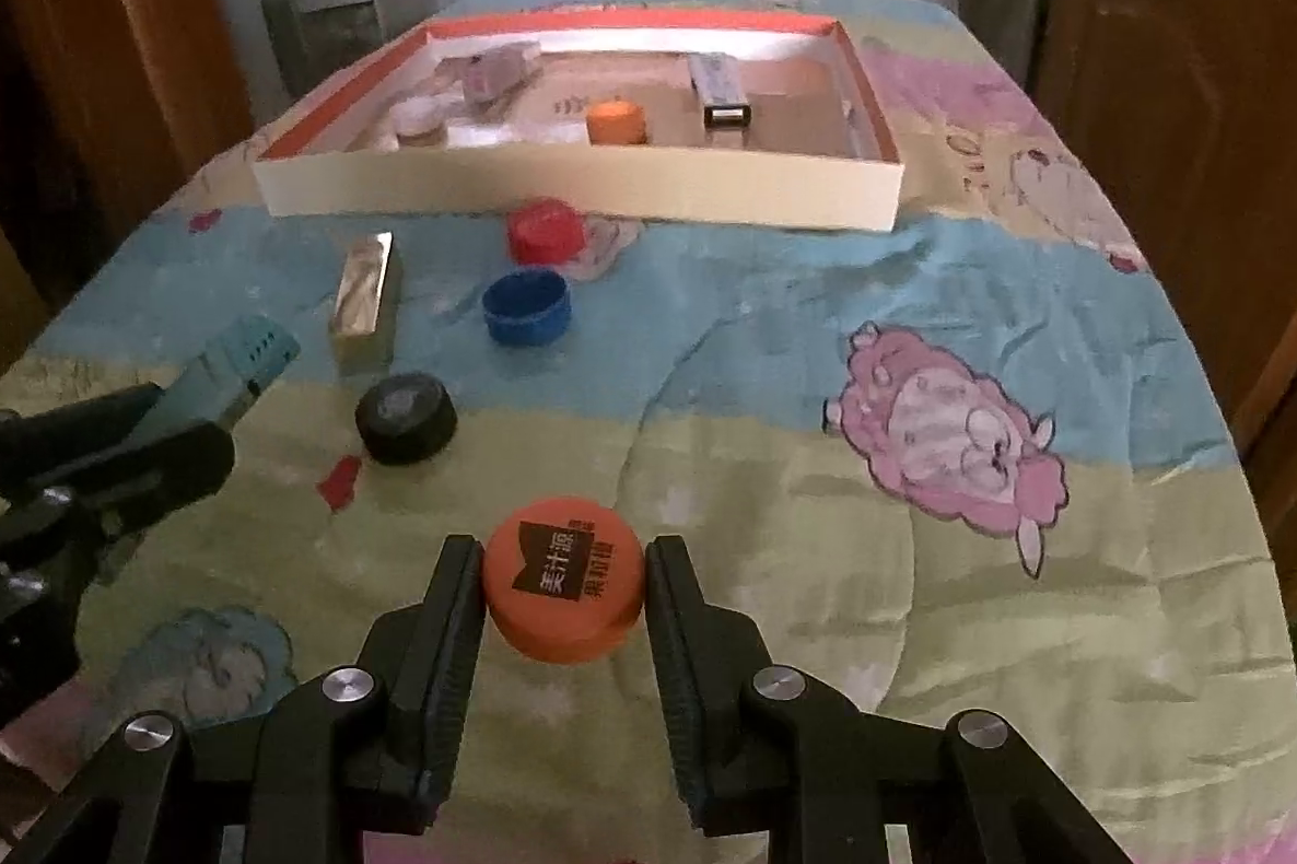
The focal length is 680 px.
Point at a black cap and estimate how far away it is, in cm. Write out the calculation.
Pixel: (408, 415)
Edge pixels: (360, 436), (452, 400)
Size in pixels = √((452 - 360)² + (436 - 400)²) = 99 px
Actual size ≈ 3.0 cm
Distance from the camera = focal length × actual size / size in pixels = 680 × 3.0 / 99 = 20.6 cm
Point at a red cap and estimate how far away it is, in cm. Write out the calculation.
Pixel: (545, 231)
Edge pixels: (507, 232), (588, 232)
Size in pixels = 588 - 507 = 81 px
Actual size ≈ 3.2 cm
Distance from the camera = focal length × actual size / size in pixels = 680 × 3.2 / 81 = 26.9 cm
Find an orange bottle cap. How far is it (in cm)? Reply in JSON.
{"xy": [567, 581], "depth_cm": 11.5}
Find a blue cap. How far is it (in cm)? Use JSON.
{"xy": [528, 307], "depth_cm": 23.4}
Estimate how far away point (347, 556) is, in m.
0.17
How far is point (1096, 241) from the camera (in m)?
0.24
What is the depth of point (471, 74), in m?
0.37
